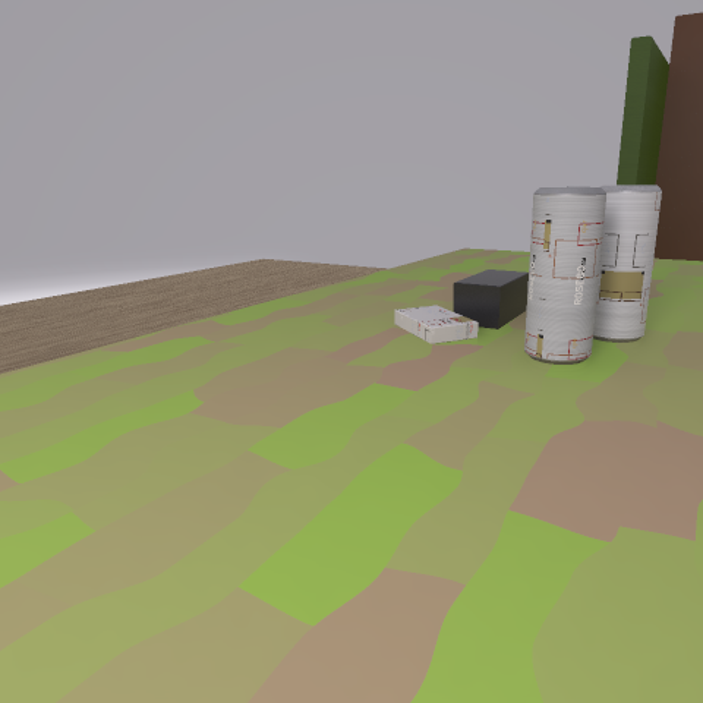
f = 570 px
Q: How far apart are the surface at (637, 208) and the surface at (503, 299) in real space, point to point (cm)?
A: Approx. 14cm
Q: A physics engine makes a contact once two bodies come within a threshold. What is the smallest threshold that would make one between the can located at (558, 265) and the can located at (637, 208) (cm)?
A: Approx. 4cm
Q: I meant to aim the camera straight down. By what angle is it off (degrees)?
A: Approx. 73 degrees
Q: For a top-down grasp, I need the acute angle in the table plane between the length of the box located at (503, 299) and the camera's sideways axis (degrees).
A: Approx. 56 degrees
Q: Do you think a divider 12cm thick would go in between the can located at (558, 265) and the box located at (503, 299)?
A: No
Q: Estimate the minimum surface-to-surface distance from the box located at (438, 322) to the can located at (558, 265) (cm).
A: Approx. 5cm
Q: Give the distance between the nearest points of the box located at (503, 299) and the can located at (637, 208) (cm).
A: Approx. 7cm
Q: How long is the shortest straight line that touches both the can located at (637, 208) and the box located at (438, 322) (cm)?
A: Approx. 10cm
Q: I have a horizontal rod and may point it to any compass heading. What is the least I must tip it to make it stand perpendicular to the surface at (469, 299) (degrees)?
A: Approx. 0 degrees
